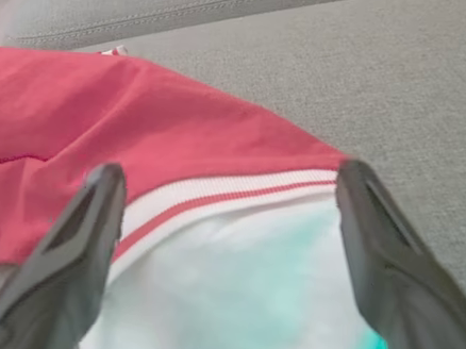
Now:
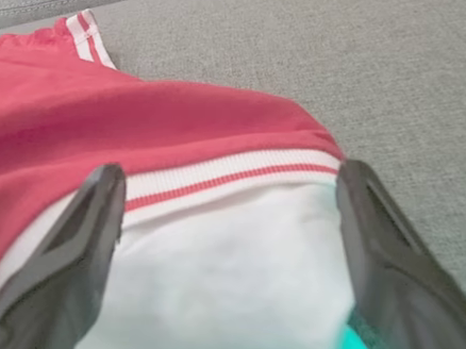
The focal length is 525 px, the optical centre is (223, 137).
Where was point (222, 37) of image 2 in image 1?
[244, 74]
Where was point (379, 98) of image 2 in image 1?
[389, 135]
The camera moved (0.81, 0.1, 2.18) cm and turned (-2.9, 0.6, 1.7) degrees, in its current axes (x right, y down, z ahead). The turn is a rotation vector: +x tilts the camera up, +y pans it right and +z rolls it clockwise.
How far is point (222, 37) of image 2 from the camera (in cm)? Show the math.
In image 1: (244, 74)
Lens distortion: small
Without the rotation = (244, 74) rotated by (2.9, -0.6, -1.7) degrees = (236, 46)
Parallax in x = 236 - 222 = 14 px
Pixels from centre = 236 - 223 = 13 px
Depth = (focal length * move right - pixels from centre * move ahead) / parallax = (525 * 0.81 - 13 * 2.18) / 14 = (425.25 - 28.34) / 14 = 396.91 / 14 = 28.4 cm
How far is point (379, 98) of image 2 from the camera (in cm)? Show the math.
In image 1: (389, 135)
Lens distortion: small
Without the rotation = (389, 135) rotated by (2.9, -0.6, -1.7) degrees = (383, 104)
Parallax in y = 104 - 98 = 6 px, too small to triangulate
Estimated depth: about 21.5 cm
